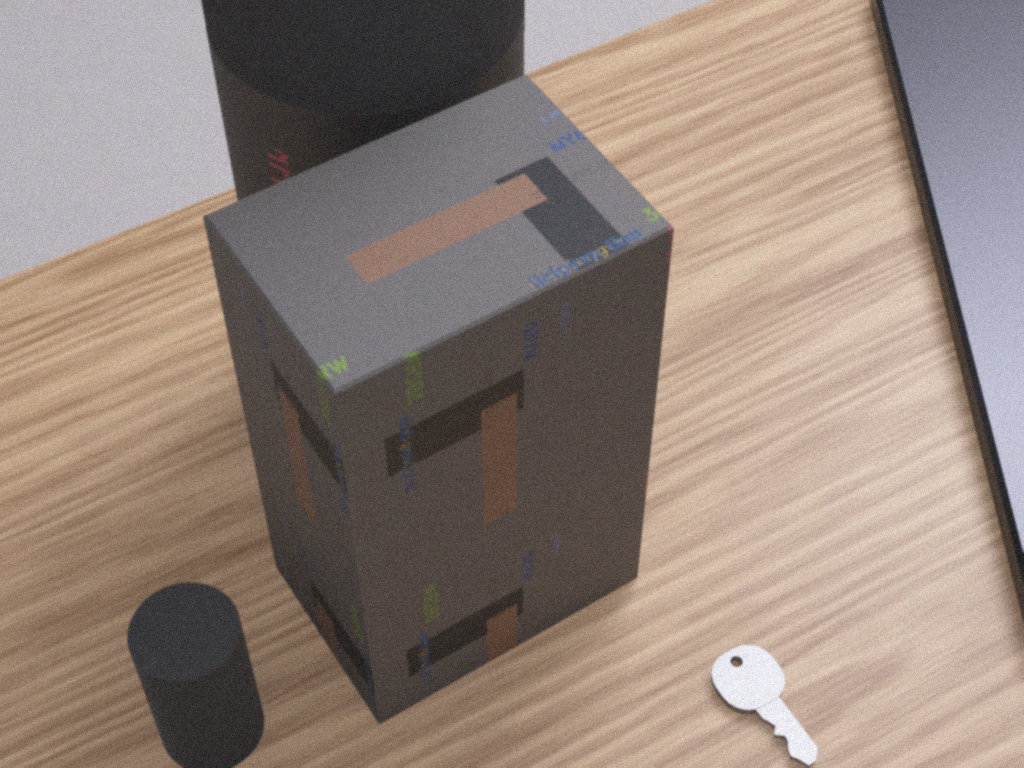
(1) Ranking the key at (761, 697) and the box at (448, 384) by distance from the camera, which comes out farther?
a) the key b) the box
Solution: a
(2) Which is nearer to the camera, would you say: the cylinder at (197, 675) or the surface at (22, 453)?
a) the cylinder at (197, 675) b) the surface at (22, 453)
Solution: a
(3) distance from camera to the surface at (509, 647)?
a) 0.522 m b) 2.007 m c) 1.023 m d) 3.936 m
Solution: a
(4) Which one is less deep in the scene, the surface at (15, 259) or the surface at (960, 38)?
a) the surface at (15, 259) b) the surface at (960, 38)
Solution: b
